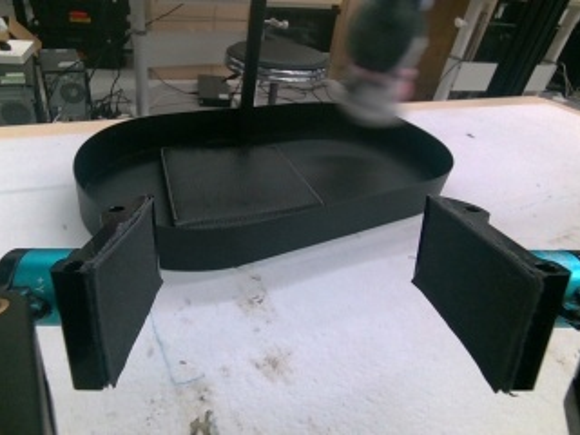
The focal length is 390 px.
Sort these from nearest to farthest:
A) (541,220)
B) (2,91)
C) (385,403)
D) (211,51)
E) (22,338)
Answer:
(22,338) → (385,403) → (541,220) → (2,91) → (211,51)

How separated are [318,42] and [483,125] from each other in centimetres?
245.5

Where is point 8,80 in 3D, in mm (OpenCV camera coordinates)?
(-883, -430, 1150)

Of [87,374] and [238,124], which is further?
[238,124]

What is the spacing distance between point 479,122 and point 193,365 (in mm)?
482

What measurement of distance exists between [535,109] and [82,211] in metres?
0.636

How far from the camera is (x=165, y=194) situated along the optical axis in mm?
271

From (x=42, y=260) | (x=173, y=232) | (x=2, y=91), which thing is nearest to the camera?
(x=42, y=260)

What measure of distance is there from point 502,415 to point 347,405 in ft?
0.228

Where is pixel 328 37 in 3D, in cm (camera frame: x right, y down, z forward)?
(26.2, -123.9, 273.0)

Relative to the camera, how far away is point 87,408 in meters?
0.147

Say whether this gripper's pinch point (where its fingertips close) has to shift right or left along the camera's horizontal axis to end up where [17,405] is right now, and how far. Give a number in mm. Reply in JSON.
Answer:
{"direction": "left", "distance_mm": 32}

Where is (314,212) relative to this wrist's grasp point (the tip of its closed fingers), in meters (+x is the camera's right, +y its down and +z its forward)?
(0.015, -0.010, 0.124)

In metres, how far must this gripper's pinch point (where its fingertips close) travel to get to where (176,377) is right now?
0.093

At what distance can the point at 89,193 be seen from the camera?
0.841 feet

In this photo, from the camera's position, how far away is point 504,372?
0.077 meters

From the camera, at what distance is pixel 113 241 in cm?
7.8

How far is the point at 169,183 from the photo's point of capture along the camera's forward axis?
275 mm

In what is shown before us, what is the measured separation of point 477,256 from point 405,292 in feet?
0.511

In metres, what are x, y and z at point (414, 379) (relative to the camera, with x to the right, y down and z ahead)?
(0.057, 0.075, 0.186)

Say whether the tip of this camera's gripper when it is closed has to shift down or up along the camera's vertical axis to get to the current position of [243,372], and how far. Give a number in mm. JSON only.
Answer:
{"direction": "down", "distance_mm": 61}

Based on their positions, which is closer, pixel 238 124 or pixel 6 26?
pixel 238 124

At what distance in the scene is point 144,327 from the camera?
18.3cm

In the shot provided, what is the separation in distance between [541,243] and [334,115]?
0.204m

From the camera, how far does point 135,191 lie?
0.887ft

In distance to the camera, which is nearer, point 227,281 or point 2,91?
point 227,281

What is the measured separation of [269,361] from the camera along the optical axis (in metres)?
0.180
